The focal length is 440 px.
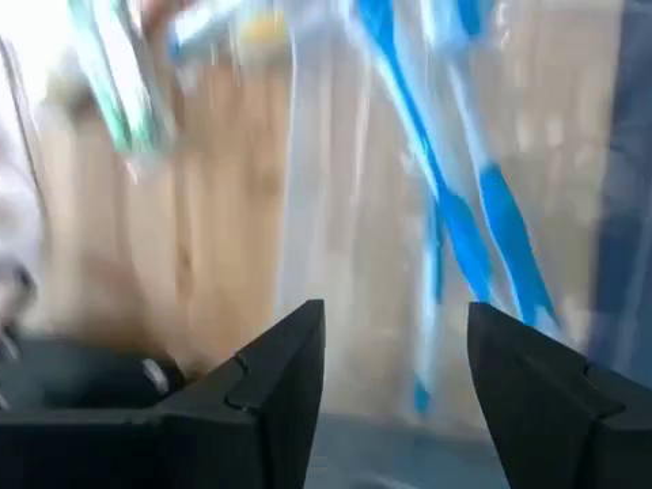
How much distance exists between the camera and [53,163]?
0.266 meters

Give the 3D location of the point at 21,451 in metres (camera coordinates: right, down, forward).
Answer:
(-0.025, 0.017, 0.037)

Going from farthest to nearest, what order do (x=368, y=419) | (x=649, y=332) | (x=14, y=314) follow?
(x=14, y=314) → (x=368, y=419) → (x=649, y=332)

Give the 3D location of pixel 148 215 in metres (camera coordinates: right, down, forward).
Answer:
(-0.096, -0.016, 0.246)

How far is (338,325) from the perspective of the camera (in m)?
0.213

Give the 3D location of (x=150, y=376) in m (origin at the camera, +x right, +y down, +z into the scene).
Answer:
(-0.092, 0.070, 0.235)

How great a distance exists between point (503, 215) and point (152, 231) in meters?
0.181

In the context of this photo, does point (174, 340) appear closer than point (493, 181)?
No

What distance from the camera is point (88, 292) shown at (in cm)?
26.6

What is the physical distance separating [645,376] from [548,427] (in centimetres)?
14.5

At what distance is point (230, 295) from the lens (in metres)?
0.233

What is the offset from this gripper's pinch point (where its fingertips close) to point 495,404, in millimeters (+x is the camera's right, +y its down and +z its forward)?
(15, 10, -28)

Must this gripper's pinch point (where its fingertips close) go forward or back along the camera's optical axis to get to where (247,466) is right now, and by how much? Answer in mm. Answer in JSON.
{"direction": "back", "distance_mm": 55}

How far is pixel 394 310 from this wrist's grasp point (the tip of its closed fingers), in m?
0.095

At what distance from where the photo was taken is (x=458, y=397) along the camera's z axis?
0.196 metres

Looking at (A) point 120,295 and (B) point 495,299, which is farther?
(A) point 120,295

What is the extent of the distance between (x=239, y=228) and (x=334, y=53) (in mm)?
96

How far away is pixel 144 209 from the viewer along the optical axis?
9.73 inches

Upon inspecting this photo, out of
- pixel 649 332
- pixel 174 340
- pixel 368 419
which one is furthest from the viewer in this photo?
pixel 174 340

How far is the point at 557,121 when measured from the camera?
17.2 centimetres

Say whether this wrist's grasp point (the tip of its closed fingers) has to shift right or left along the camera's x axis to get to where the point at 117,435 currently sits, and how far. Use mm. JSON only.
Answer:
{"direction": "left", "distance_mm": 33}

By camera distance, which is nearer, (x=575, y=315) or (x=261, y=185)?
(x=575, y=315)

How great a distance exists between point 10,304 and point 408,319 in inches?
9.55

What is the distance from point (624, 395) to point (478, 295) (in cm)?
13.0

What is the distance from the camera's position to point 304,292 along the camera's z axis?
21.8 centimetres

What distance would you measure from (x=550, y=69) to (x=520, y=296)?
0.306 ft

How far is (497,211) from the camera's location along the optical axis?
7.14 inches
